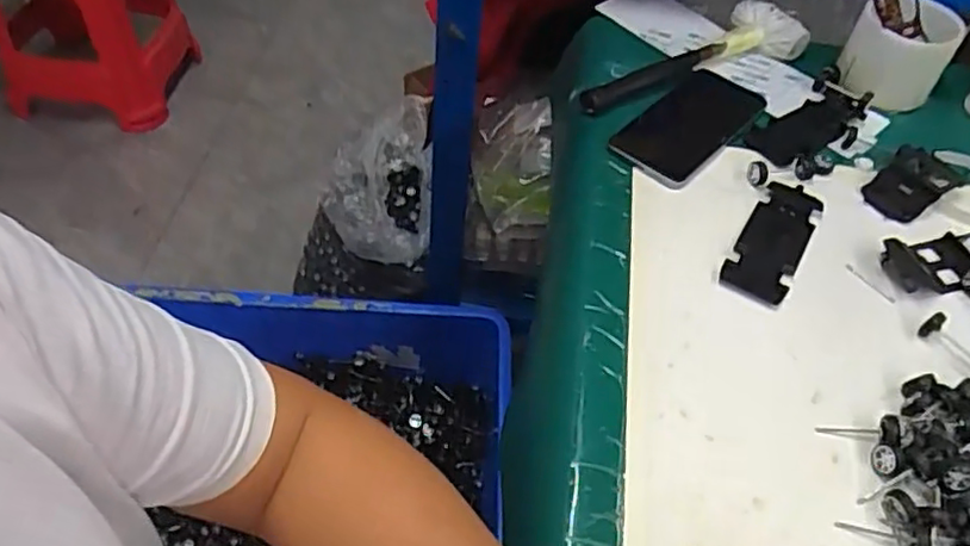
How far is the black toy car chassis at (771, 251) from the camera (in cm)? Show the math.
Opposite edges: (799, 186), (748, 296)
Actual size parallel to the image plane ≈ 9.3 cm
Size in pixels = √((799 − 748)² + (296 − 186)²) = 121 px
Focal length ≈ 730 px
Depth = focal length × actual size ÷ size in pixels = 730 × 9.3 ÷ 121 = 56.1 cm
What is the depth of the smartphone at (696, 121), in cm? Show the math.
Opposite edges: (639, 167), (733, 82)
Actual size parallel to the image plane ≈ 11.2 cm
Size in pixels = √((733 − 639)² + (167 − 82)²) = 127 px
Depth = focal length × actual size ÷ size in pixels = 730 × 11.2 ÷ 127 = 64.4 cm
